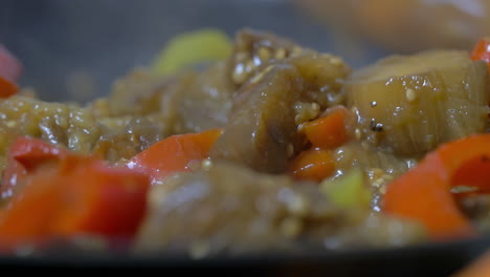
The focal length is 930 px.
A ruler laid along the browned vegetable piece @ [255, 216] would read about 5.2cm.
